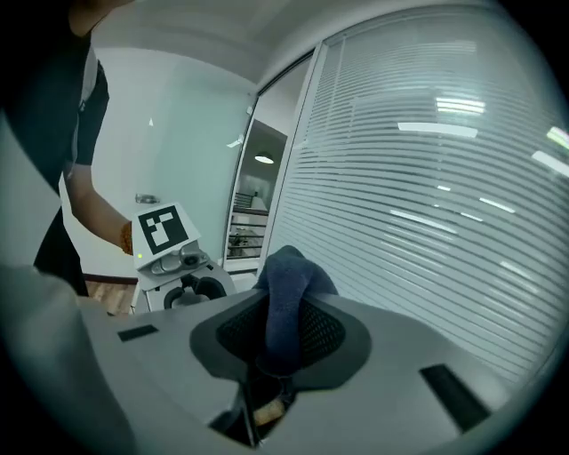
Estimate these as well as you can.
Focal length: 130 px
Q: What's the length of the vector from the spot at (334,254) to the spot at (323,174) (m)?
A: 0.29
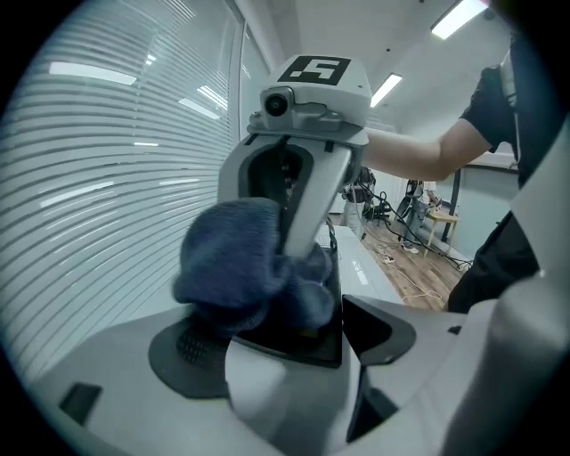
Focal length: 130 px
Q: What's the length of the vector from the spot at (364,280) to the spot at (288,129) (m)?
A: 0.19
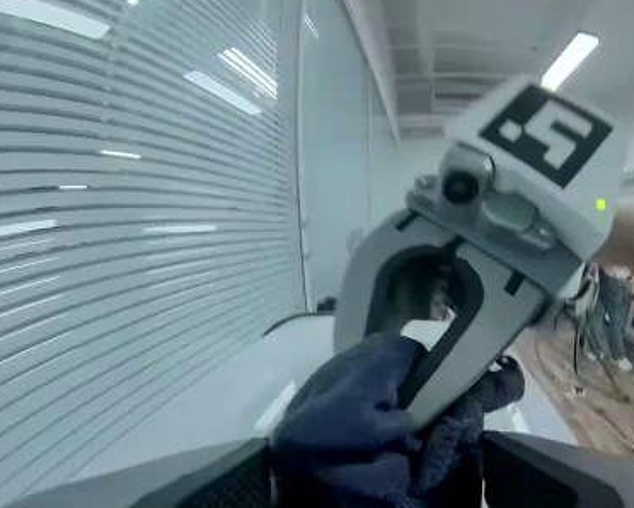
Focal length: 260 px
Q: What's the length of the vector from the spot at (566,210) to the spot at (144,300) (m)?
A: 0.49
